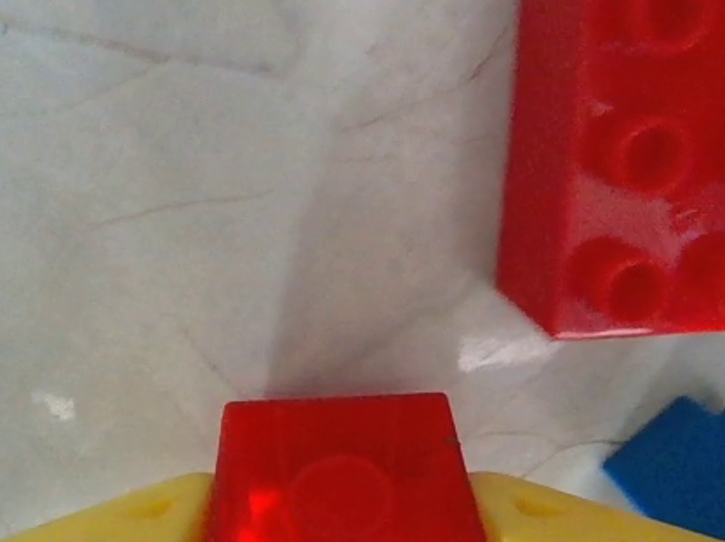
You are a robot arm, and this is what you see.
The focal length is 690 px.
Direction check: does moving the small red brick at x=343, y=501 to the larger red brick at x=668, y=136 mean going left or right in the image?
right
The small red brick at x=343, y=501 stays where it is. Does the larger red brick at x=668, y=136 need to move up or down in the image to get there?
down
